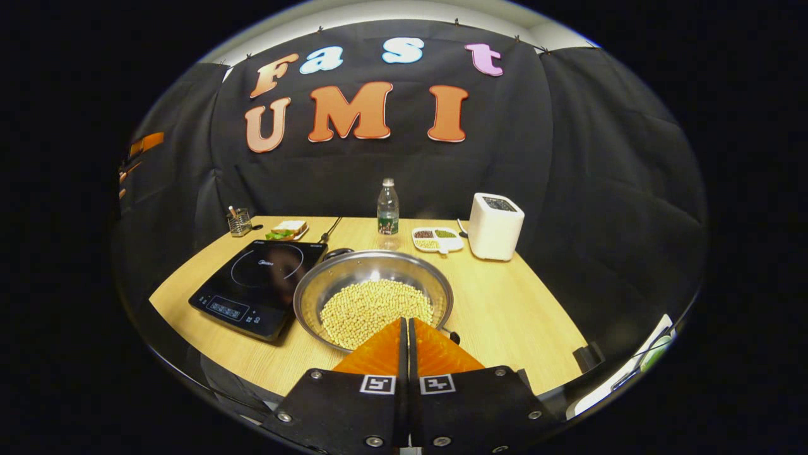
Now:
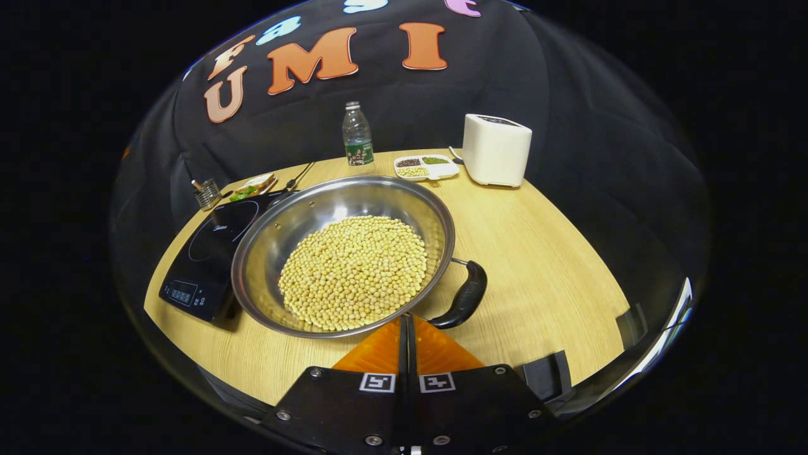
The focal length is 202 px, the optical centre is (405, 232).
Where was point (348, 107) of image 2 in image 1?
[384, 184]
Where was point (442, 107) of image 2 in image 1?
[456, 179]
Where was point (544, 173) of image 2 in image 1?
[536, 242]
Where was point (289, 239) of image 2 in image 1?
[336, 284]
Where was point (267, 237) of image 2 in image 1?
[321, 280]
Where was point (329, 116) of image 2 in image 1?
[360, 175]
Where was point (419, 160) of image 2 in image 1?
[432, 233]
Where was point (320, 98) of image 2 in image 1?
[353, 156]
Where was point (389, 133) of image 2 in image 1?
[410, 201]
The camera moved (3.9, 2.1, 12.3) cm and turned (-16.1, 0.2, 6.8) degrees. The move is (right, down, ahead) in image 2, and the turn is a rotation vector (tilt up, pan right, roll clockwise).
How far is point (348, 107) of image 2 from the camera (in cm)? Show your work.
In image 1: (384, 184)
Lens distortion: too large to triangulate
Depth by eye ~ 32.4 cm
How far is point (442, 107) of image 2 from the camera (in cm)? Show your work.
In image 1: (456, 179)
Lens distortion: too large to triangulate
Depth by eye ~ 58.3 cm
